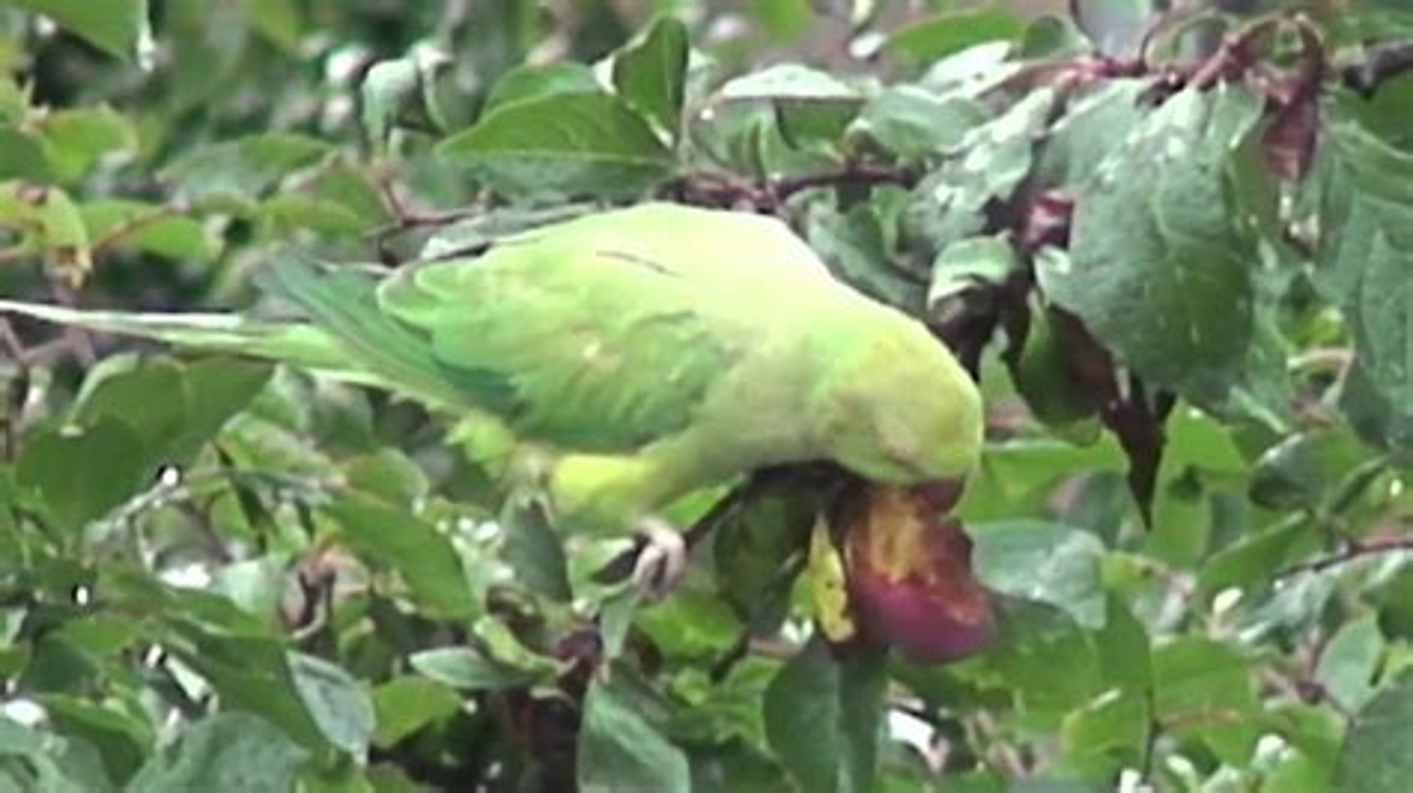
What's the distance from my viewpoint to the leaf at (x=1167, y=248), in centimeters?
approximately 133.5 cm

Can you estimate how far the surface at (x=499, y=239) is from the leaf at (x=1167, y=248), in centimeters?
approximately 24.1 cm

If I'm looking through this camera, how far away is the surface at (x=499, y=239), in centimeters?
approximately 148.3 cm

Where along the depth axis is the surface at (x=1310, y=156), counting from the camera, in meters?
approximately 1.367 m

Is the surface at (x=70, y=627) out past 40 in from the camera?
yes

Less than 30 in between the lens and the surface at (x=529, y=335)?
no

